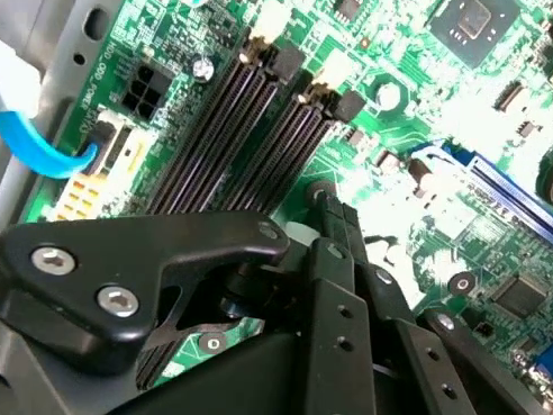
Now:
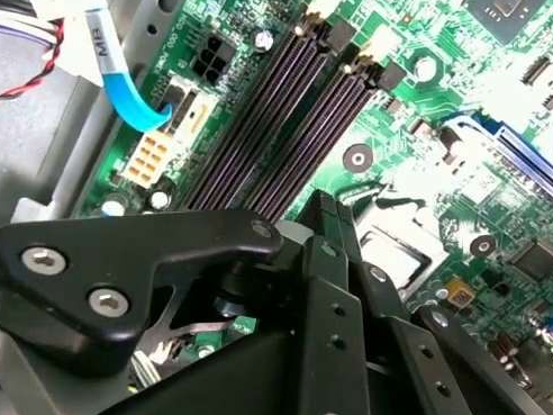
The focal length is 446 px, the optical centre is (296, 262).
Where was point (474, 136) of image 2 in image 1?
[445, 168]
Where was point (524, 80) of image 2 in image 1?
[496, 106]
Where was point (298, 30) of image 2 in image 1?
[243, 57]
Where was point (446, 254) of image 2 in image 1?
[422, 295]
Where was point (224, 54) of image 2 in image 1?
[157, 85]
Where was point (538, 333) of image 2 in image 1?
[525, 372]
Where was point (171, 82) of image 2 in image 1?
[100, 118]
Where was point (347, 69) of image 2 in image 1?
[301, 98]
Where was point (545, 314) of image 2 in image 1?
[532, 352]
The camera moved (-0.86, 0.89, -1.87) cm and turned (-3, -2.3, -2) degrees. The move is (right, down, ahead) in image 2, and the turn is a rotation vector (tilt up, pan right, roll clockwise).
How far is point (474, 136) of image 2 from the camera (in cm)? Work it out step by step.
Same point in image 1: (445, 168)
Lens distortion: small
Corrected for the turn = (445, 168) rotated by (3, 2.3, 2) degrees = (471, 147)
Disparity in y = 147 - 136 = 11 px
Pixels from centre = 147 - 262 = -115 px
Depth = (focal length * move down - pixels from centre * move ahead) / disparity = (446 * 0.89 - (-115) * (-1.87)) / 11 = (396.94 - 215.05) / 11 = 181.89 / 11 = 16.5 cm
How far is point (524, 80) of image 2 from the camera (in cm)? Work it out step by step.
Same point in image 1: (496, 106)
Lens distortion: small
Corrected for the turn = (496, 106) rotated by (3, 2.3, 2) degrees = (528, 84)
Disparity in x = 528 - 524 = 4 px, too small to triangulate
Depth ≈ 16.2 cm
